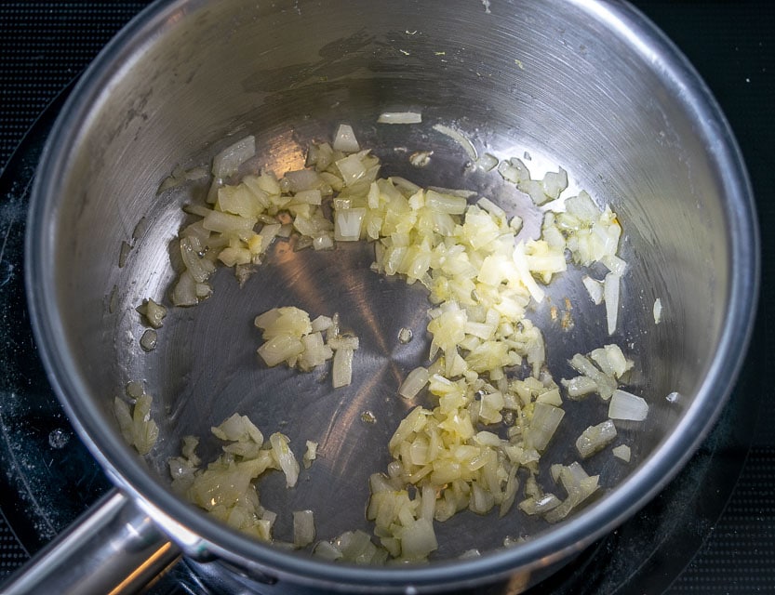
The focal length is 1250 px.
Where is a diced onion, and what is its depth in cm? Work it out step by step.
Position in the image: (611, 299)
Edges: (611, 272), (611, 334)
Apparent size = 334 - 272 = 62 px
True size ≈ 1.7 cm
Depth = focal length * true size / apparent size = 1250 * 1.7 / 62 = 34.3 cm
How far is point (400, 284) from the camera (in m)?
0.350
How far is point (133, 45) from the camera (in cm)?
29.7
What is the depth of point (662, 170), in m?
0.319
